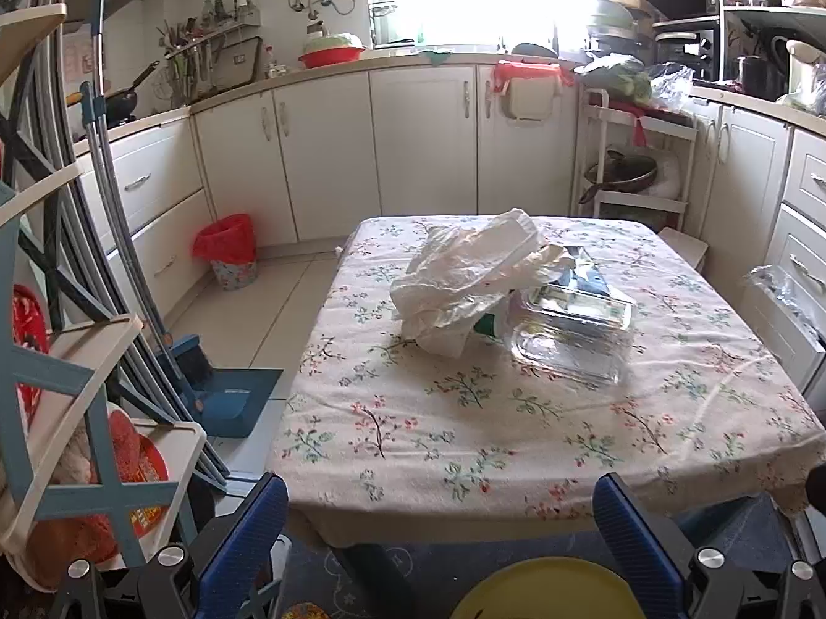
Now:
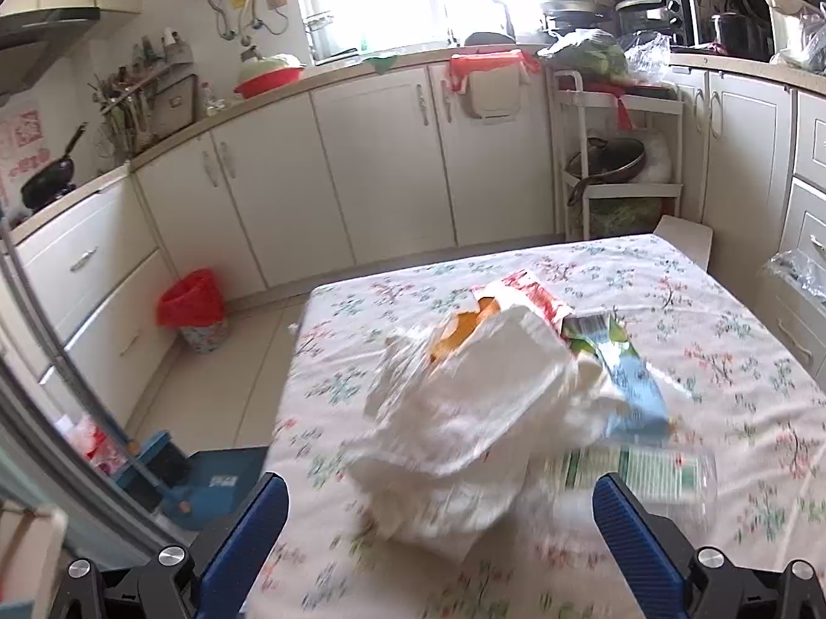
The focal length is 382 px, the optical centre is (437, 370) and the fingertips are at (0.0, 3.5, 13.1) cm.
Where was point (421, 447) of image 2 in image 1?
[445, 279]
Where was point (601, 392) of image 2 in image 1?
[561, 256]
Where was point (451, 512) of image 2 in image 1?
[460, 309]
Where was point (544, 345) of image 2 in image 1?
[529, 232]
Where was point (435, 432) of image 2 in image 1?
[456, 272]
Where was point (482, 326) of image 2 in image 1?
[493, 221]
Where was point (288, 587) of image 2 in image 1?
[330, 373]
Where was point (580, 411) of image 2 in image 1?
[547, 268]
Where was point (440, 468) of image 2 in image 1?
[456, 289]
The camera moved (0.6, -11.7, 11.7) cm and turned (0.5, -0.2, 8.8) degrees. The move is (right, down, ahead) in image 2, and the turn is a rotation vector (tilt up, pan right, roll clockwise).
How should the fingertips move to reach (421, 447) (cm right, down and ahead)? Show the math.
Same point in image 1: (445, 279)
Lens distortion: small
Corrected for the turn = (445, 279) rotated by (-0.5, 0.2, -8.8) degrees = (433, 282)
Parallax in y = 282 - 447 = -165 px
Pixels from centre = 282 - 370 = -88 px
Depth = (focal length × move down - pixels from centre × move ahead) / parallax = (382 × (-11.7) - (-88) × 11.7) / (-165) = (-4469.4 - (-1029.6)) / (-165) = -3439.8 / (-165) = 20.8 cm
Right of the camera = (x - centre x) × depth / focal length = (421 - 437) × 20.8 / 382 = -0.9 cm
Down from the camera = (y - centre y) × depth / focal length = (447 - 370) × 20.8 / 382 = 4.2 cm
Offset = (right, down, depth) - fingertips = (-0.9, 4.2, 20.8) - (0.0, 3.5, 13.1) = (-0.9, 0.7, 7.7) cm
Is that point where the fingertips would close? no
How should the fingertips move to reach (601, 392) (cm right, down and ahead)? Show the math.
Same point in image 1: (561, 256)
Lens distortion: too large to triangulate
Estimated depth ≈ 18.3 cm
Right of the camera ≈ 8.4 cm
Down from the camera ≈ 1.1 cm
Offset = (right, down, depth) - fingertips = (8.4, 1.1, 18.3) - (0.0, 3.5, 13.1) = (8.4, -2.4, 5.2) cm
Is that point where the fingertips would close? no
